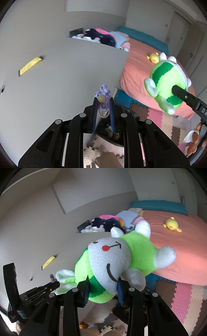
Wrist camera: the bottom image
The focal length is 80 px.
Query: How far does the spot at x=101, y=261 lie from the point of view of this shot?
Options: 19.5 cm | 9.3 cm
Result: 9.3 cm
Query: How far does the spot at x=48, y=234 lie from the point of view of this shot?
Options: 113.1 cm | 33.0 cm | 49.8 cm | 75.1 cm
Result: 49.8 cm
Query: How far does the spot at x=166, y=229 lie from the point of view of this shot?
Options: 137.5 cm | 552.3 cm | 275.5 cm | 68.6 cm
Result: 68.6 cm
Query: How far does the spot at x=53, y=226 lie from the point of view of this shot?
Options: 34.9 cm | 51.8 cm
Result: 51.8 cm
